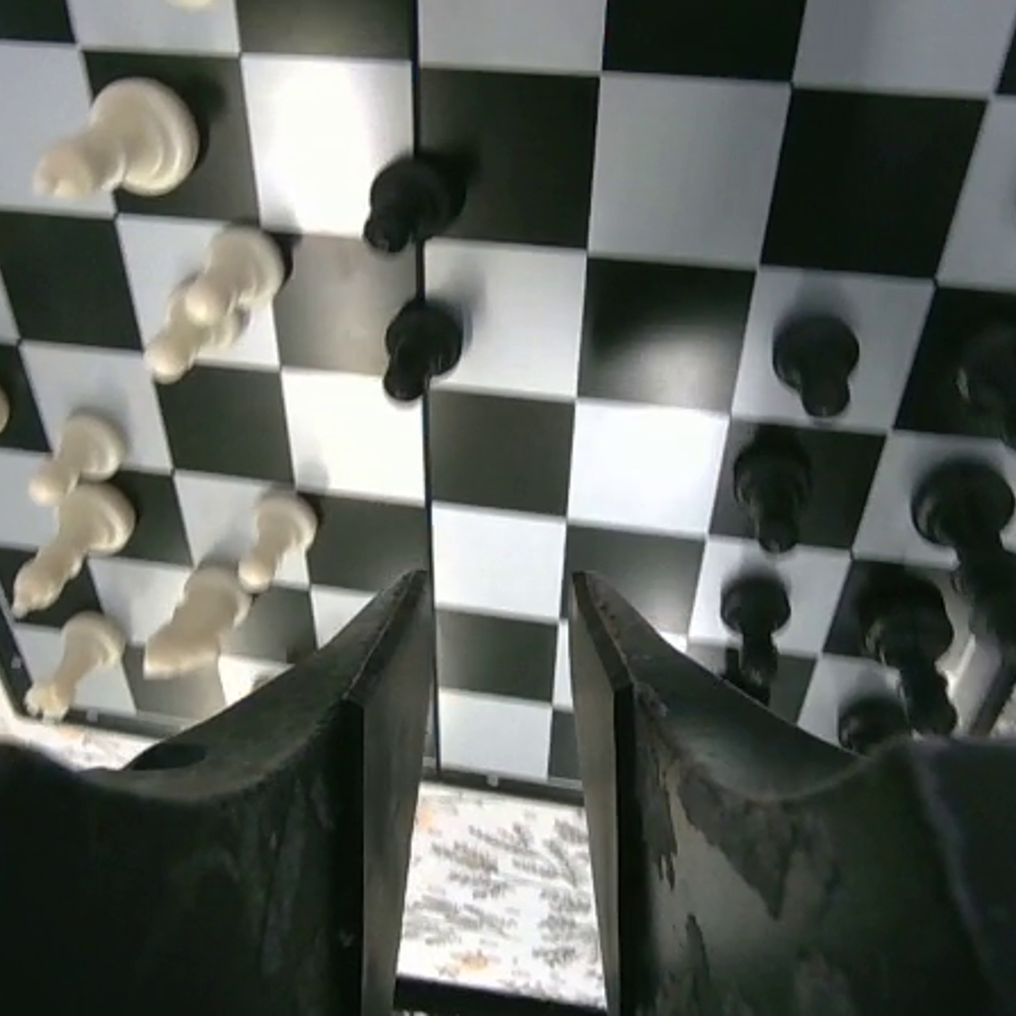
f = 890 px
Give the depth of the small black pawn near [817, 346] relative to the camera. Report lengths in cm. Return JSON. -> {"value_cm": 16.2}
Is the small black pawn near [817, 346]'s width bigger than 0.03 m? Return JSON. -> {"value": false}
